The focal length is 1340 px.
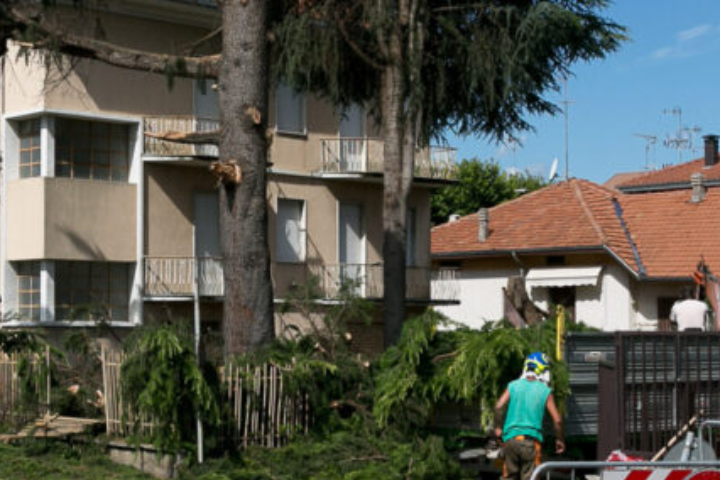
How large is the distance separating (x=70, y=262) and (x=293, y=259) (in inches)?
257

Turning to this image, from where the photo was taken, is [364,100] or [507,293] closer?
[507,293]

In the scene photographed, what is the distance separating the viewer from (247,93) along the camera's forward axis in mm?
20327

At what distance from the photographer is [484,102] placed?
28583mm

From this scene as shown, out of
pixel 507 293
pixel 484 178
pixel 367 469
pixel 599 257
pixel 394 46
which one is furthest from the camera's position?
pixel 484 178

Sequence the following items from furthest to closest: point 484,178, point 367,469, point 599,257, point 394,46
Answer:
1. point 484,178
2. point 599,257
3. point 394,46
4. point 367,469

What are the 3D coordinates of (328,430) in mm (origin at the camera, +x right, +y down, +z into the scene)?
(-448, 2693, 19034)

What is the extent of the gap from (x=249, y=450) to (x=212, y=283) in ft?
46.0

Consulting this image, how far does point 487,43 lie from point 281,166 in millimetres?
8635

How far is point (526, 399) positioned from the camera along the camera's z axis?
1344 cm

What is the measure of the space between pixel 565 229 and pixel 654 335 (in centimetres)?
2813

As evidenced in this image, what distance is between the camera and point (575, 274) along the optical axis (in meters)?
41.0

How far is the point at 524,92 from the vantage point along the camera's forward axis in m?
28.8

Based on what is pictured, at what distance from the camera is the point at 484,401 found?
1740 centimetres

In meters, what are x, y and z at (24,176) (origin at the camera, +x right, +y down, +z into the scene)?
(-7.76, -1.48, 30.52)

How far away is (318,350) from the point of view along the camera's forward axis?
2020 cm

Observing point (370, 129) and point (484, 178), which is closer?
point (370, 129)

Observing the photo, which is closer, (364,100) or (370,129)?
(364,100)

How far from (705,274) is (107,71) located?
1552 cm

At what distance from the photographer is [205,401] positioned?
18.2 metres

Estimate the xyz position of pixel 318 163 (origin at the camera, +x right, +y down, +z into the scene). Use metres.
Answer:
(-1.10, -2.02, 35.45)

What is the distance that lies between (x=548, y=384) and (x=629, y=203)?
1367 inches

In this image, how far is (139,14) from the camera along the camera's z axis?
31.8 m
